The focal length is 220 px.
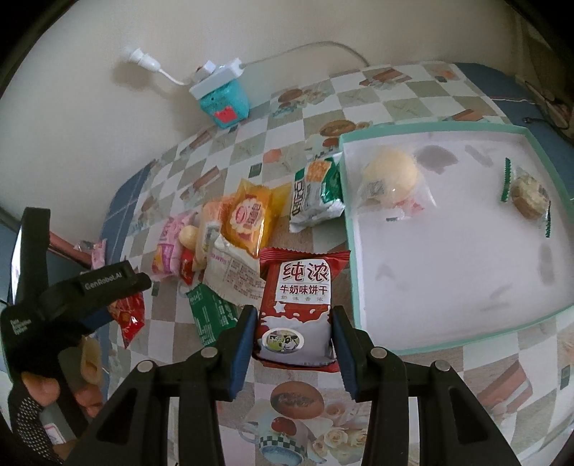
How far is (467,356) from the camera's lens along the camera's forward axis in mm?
128

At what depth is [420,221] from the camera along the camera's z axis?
18.6 cm

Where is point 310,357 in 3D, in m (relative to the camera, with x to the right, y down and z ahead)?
(0.010, 0.052, 0.100)

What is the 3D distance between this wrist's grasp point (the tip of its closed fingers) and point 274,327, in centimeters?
2.5

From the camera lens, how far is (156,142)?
0.481 metres

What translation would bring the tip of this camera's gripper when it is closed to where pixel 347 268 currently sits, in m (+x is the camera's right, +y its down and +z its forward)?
(0.052, -0.022, 0.074)

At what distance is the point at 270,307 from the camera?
117 mm

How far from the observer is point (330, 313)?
0.112 meters

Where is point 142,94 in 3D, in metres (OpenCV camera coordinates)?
(-0.357, -0.382, 0.336)

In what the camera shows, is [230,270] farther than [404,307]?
Yes

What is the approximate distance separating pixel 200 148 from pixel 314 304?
452mm

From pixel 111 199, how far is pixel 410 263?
39.18 inches

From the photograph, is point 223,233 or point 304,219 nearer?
point 304,219

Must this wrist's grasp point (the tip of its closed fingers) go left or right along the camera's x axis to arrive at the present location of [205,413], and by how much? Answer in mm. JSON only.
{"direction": "left", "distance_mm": 25}

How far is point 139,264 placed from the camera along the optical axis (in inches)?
13.93

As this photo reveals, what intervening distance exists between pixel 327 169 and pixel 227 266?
133 millimetres

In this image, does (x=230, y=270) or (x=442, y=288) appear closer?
(x=442, y=288)

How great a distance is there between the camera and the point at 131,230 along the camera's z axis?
1.384 feet

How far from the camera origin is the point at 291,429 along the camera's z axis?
161 millimetres

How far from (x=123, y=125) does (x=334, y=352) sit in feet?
2.287

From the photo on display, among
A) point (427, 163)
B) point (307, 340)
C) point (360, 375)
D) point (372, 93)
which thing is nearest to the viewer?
point (360, 375)

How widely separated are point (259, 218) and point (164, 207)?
0.282m

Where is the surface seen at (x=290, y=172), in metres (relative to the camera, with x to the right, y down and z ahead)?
(-0.001, -0.106, 0.277)

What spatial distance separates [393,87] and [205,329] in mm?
460

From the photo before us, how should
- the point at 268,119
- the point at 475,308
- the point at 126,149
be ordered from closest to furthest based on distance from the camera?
the point at 475,308, the point at 268,119, the point at 126,149

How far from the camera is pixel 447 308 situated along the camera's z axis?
0.151m

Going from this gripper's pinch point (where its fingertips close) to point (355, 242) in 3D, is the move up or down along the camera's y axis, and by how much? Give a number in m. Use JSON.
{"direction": "up", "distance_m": 0.046}
